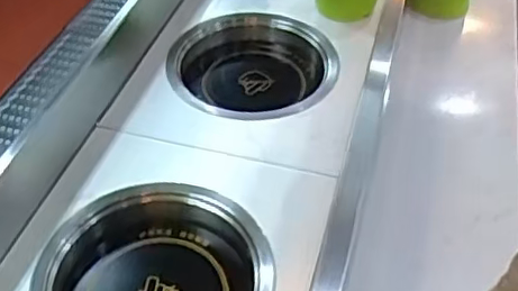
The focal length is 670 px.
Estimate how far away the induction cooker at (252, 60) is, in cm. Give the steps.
Opposite edges: (165, 66), (339, 66)
Actual size ≈ 24.0 cm
Size in the image = 339 - 165 = 174 px
Distance from the camera = focal length · actual size / size in the image = 670 · 24.0 / 174 = 92.4 cm
